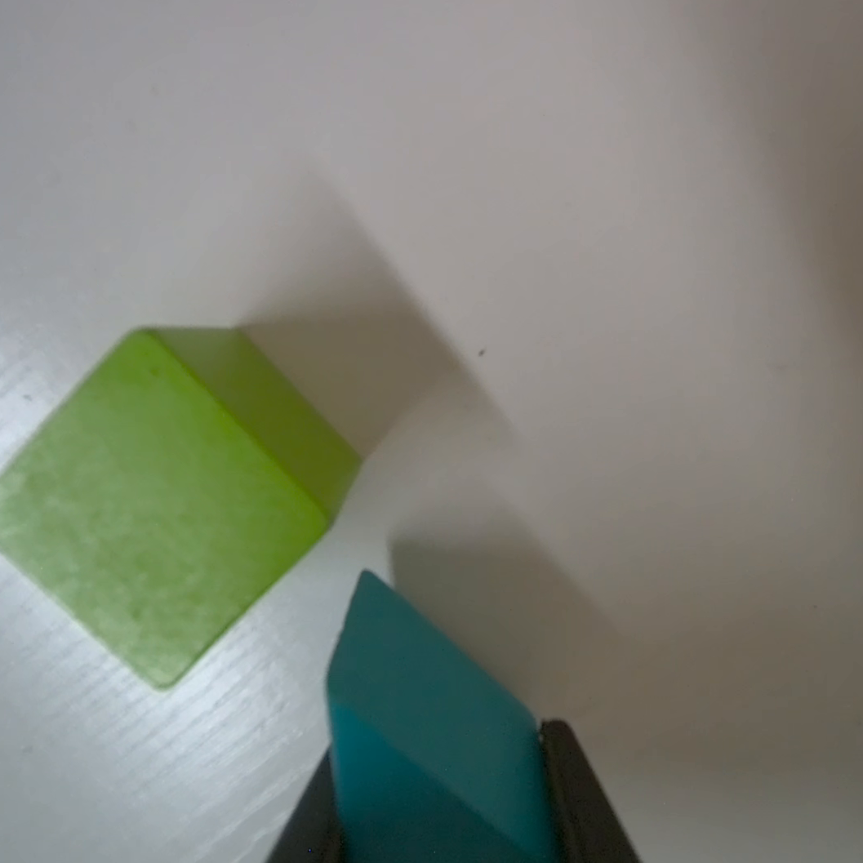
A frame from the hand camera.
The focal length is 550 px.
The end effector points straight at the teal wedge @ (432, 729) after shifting 0.2 centimetres left and 2.4 centimetres up.
